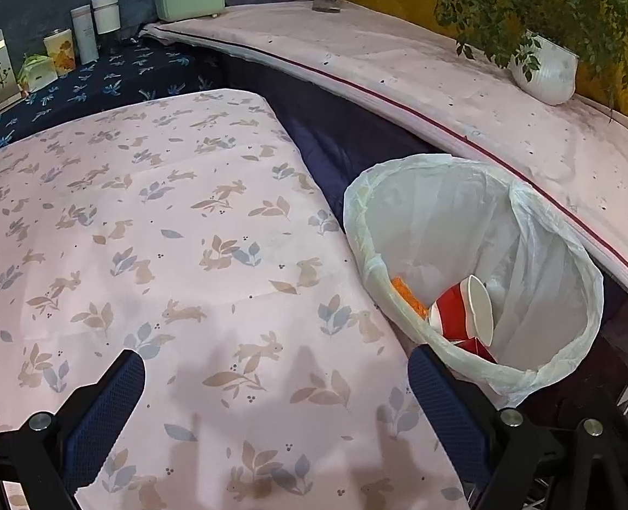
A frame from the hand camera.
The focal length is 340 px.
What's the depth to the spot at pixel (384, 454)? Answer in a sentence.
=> The estimated depth of the spot at pixel (384, 454) from the camera is 6.4 inches.
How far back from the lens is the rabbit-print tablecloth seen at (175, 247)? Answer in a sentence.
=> The camera sees the rabbit-print tablecloth seen at (175, 247) at a depth of 9.6 inches.
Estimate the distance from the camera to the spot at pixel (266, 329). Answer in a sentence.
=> The range from the camera to the spot at pixel (266, 329) is 8.2 inches.
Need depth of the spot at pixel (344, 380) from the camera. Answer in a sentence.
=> The spot at pixel (344, 380) sits 7.5 inches from the camera.
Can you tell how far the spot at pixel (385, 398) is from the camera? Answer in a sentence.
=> Relative to the camera, the spot at pixel (385, 398) sits at a depth of 7.2 inches.
